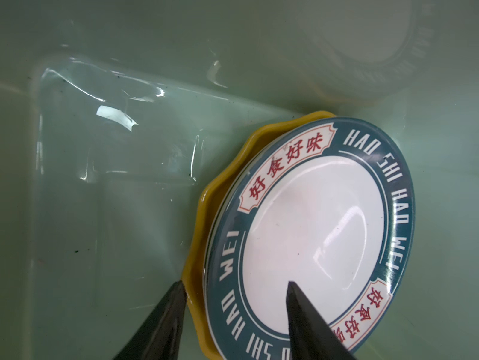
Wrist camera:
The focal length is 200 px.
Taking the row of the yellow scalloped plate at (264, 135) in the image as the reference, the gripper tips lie below it.
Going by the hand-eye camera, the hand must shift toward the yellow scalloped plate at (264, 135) up.
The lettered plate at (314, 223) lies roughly 8 cm from the fingertips.
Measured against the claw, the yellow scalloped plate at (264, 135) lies right.
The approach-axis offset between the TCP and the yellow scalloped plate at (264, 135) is 6 cm.
